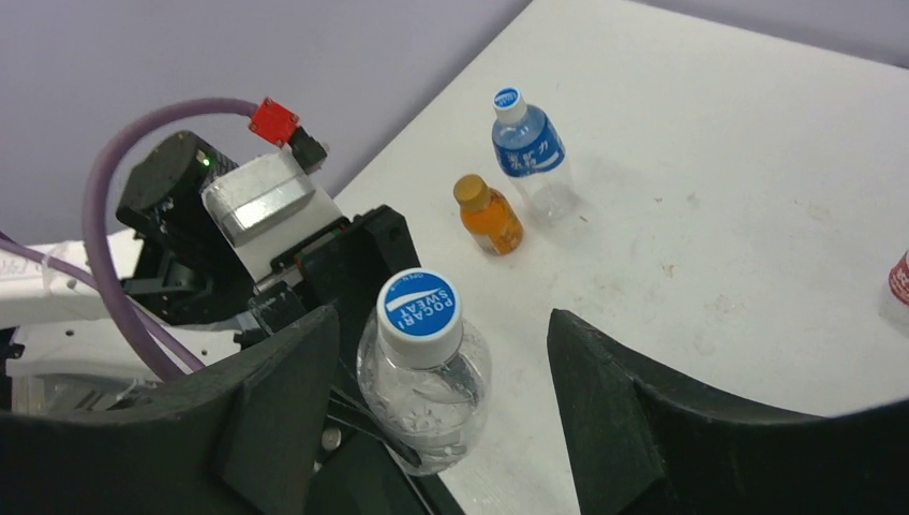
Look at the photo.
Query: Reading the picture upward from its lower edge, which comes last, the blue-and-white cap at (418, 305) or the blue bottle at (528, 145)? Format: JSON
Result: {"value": "the blue bottle"}
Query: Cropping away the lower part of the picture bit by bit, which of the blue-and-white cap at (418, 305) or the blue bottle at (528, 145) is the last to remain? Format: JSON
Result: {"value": "the blue bottle"}
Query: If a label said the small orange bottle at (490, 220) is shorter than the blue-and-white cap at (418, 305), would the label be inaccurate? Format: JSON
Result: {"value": "yes"}
